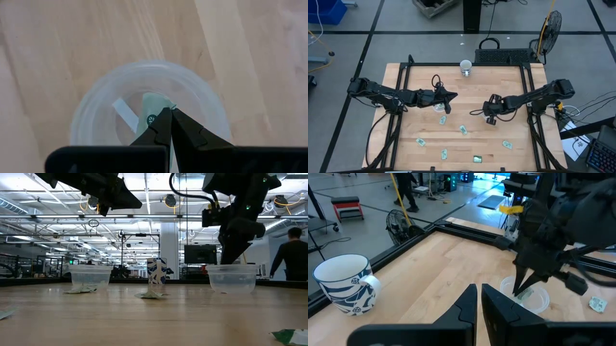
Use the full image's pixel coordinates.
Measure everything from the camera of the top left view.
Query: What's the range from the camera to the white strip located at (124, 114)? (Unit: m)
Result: Around 0.153 metres.
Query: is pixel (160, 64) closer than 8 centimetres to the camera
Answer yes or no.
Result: No.
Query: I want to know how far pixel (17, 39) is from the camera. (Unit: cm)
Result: Around 14.3 centimetres.
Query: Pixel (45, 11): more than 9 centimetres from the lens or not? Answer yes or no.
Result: Yes.
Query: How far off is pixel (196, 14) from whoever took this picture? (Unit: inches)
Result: Around 6.5 inches.
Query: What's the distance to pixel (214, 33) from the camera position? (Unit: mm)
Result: Around 167 millimetres.
